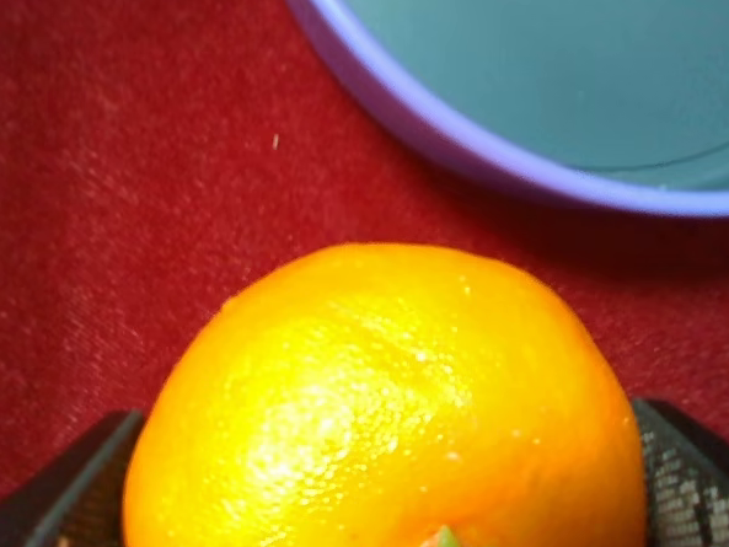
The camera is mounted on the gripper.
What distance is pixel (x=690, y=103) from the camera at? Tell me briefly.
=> The image puts pixel (x=690, y=103) at a depth of 15.1 centimeters.
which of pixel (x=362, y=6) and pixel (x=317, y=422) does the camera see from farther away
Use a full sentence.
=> Of pixel (x=362, y=6) and pixel (x=317, y=422), the one with the larger depth is pixel (x=362, y=6).
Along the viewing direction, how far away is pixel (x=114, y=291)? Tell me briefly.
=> Pixel (x=114, y=291) is at a depth of 13.8 centimeters.
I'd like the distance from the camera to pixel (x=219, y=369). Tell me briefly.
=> By my estimate, pixel (x=219, y=369) is 9.3 centimeters from the camera.
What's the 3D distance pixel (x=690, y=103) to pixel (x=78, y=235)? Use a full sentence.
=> In the real scene, pixel (x=690, y=103) and pixel (x=78, y=235) are separated by 12.2 centimeters, point to point.
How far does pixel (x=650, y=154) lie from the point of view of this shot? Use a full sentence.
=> Relative to the camera, pixel (x=650, y=154) sits at a depth of 15.0 centimeters.
